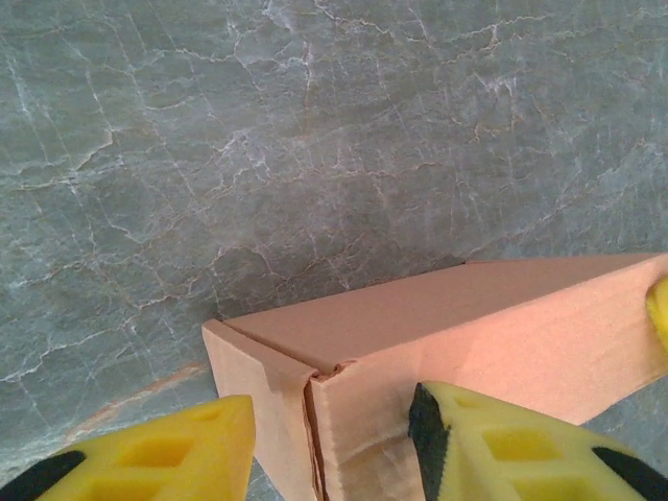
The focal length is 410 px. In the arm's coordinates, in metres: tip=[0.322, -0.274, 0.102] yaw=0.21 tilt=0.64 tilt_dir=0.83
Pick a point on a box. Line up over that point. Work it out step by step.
Box: pixel (550, 336)
Going straight down, the gripper lands at: (334, 403)
Error right in the picture ≈ 0.069 m
Error up in the picture ≈ 0.007 m
Picture right, in the arm's axes = (cos(yaw), sin(yaw)) = (cos(0.21), sin(0.21)) = (0.978, 0.208)
Picture up, in the arm's axes = (-sin(yaw), cos(yaw)) = (-0.208, 0.978)
Move = error right * picture right + error up * picture up = 0.069 * (0.978, 0.208) + 0.007 * (-0.208, 0.978) = (0.066, 0.021) m
New position = tip + move = (0.322, -0.274) + (0.066, 0.021) = (0.388, -0.253) m
Length of the move = sqrt(0.066^2 + 0.021^2) = 0.069 m
Already lined up (within 0.02 m)? 0.069 >= 0.02, so no
